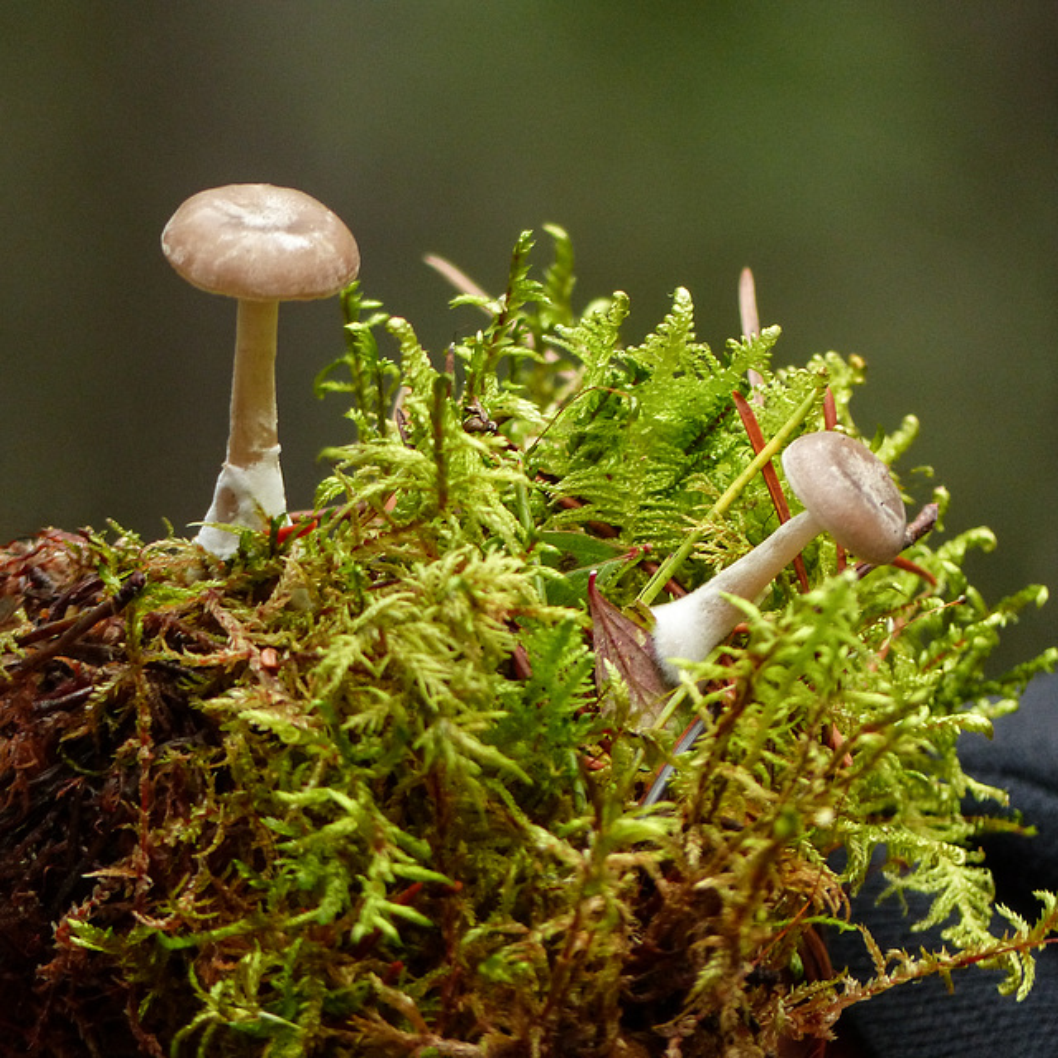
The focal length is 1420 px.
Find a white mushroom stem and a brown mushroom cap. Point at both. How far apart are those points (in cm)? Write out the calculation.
White mushroom stem: at (250, 435), depth ≈ 13.8 cm
Brown mushroom cap: at (260, 243), depth ≈ 12.2 cm
Offset in the image plane ≈ 1.6 cm
Depth offset = 13.8 - 12.2 = 1.6 cm
Distance = sqrt(offset in the image plane^2 + depth offset^2) = sqrt(1.6^2 + 1.6^2) = 2.3 cm
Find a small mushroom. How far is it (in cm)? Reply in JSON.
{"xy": [262, 276], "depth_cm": 12.1}
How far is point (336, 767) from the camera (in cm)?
11.7
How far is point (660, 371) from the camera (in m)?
0.145
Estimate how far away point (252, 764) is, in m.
0.121
